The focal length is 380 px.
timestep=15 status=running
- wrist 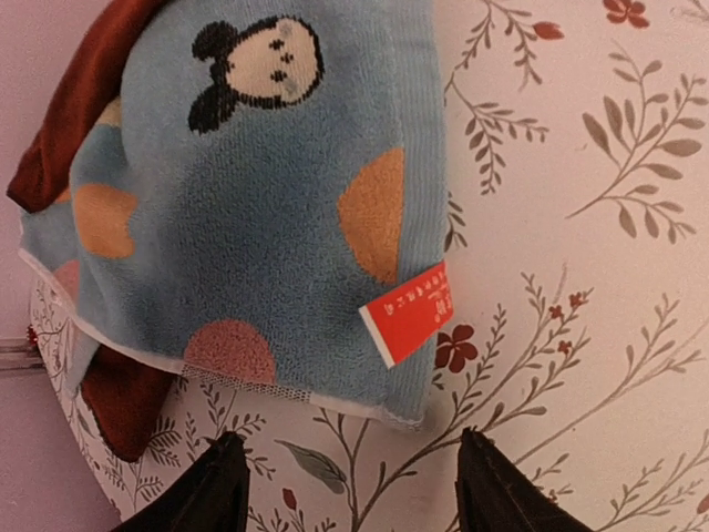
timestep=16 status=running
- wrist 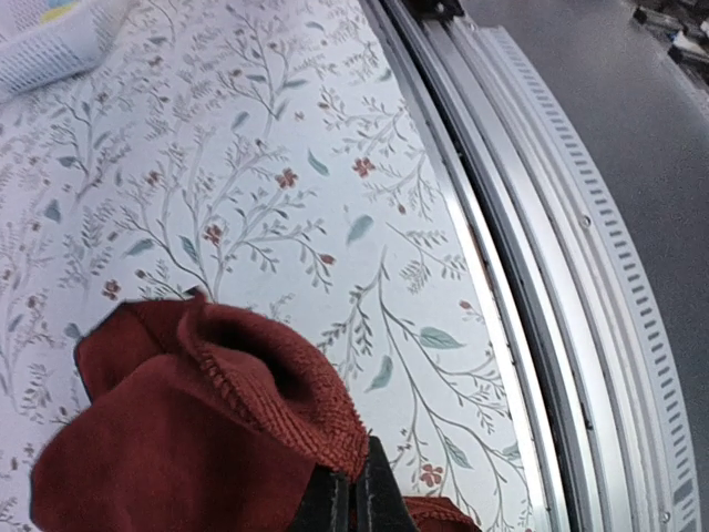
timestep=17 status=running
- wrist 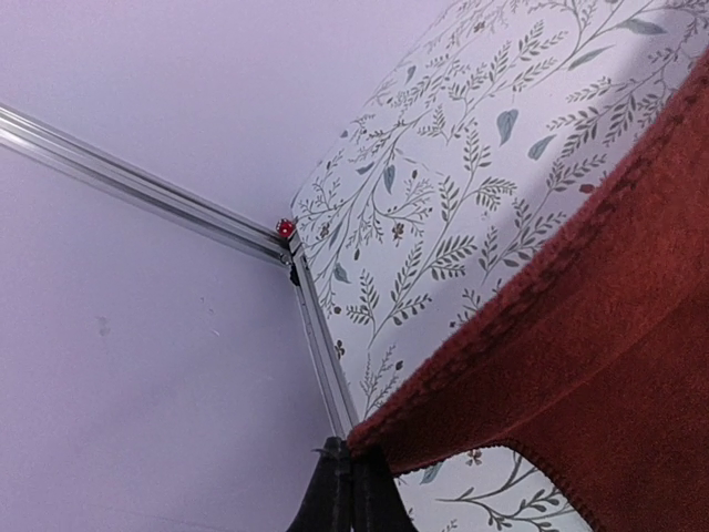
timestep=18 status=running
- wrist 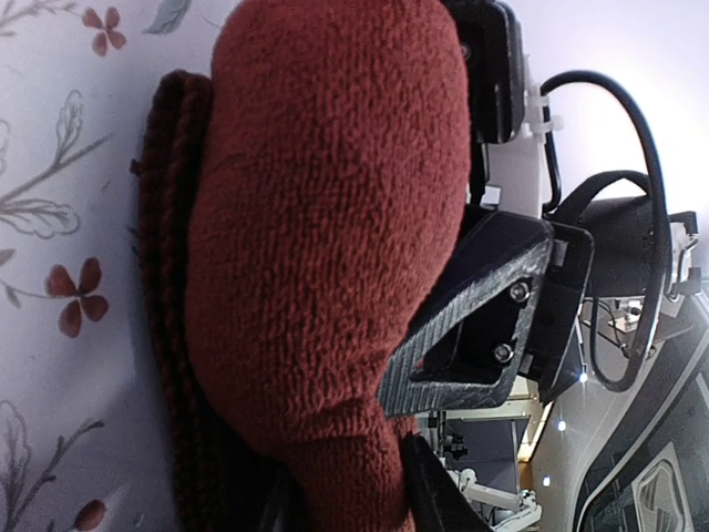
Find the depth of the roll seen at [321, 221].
5.9cm.

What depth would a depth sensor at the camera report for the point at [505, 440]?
348.6cm.

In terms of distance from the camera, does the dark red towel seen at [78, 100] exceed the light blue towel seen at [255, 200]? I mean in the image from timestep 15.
Yes.

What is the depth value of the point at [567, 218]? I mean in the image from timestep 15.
9.4cm.

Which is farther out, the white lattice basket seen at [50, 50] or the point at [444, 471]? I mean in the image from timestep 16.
The white lattice basket seen at [50, 50].

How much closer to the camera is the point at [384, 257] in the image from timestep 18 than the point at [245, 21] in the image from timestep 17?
26.0cm.

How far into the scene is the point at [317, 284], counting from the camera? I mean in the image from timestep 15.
12.6cm.

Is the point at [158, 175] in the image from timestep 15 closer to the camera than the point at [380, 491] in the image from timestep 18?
No.

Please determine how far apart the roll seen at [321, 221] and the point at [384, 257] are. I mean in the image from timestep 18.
1.2cm.

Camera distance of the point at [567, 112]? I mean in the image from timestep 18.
61.8cm.

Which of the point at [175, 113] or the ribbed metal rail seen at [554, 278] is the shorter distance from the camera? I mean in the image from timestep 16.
The ribbed metal rail seen at [554, 278].

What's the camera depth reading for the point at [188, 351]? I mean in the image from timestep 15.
14.5cm.

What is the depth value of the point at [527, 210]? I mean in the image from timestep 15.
10.0cm.

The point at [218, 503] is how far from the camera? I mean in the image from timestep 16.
19.4cm.

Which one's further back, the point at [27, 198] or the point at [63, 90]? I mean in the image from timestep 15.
The point at [27, 198].

